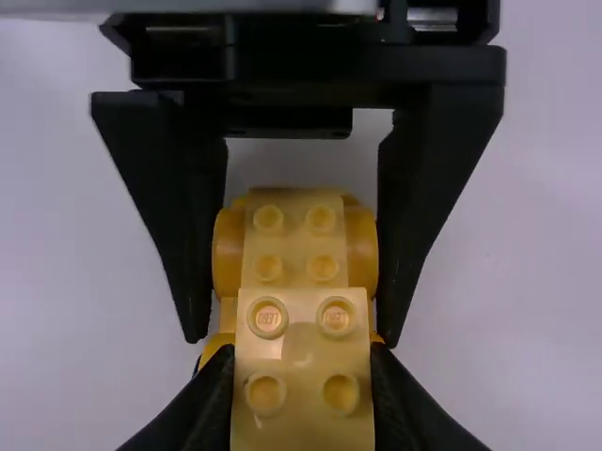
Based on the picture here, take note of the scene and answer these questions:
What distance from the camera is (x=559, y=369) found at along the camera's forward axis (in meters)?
0.138

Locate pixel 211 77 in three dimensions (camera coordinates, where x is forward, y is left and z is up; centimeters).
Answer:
(9.0, 2.2, 3.7)

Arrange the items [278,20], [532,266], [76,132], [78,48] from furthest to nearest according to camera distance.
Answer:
[78,48] → [76,132] → [532,266] → [278,20]

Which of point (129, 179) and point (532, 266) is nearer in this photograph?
point (129, 179)

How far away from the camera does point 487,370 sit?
137 mm

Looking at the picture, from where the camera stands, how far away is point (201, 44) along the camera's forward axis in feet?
0.300

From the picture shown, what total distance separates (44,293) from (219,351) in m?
0.100

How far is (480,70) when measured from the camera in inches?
3.32

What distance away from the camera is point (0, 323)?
0.453 ft

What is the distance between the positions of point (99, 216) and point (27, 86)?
0.091 meters

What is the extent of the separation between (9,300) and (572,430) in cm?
21.4

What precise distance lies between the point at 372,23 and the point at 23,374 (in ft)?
0.525

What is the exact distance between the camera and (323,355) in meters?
0.085

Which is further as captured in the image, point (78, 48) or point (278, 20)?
point (78, 48)

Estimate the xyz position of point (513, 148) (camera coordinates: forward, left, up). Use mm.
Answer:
(182, -105, 40)

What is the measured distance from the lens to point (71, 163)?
0.169 m

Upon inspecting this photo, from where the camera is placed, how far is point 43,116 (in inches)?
7.11

